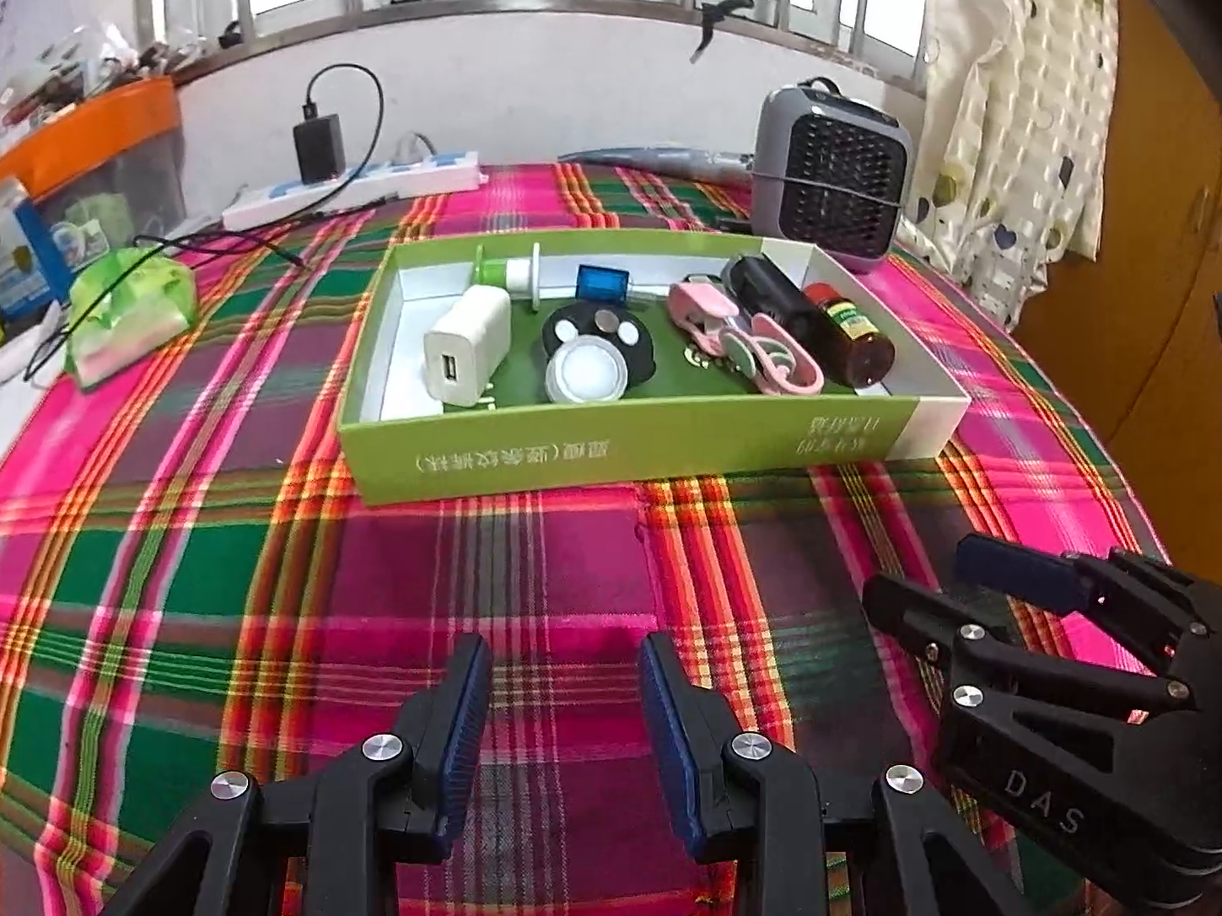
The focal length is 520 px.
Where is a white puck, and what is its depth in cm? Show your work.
Position in the image: (586, 373)
Opposite edges: (546, 369), (626, 369)
Size in the image = 626 - 546 = 80 px
Real size: about 2.9 cm
Distance = focal length * real size / size in the image = 520 * 2.9 / 80 = 18.9 cm
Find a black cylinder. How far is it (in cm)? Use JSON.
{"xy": [773, 290], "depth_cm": 21.9}
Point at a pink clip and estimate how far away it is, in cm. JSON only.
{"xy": [746, 341], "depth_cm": 19.3}
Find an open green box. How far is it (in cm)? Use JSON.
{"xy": [630, 445], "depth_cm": 15.7}
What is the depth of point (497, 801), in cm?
11.0
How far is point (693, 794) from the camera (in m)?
0.07
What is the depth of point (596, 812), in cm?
10.8
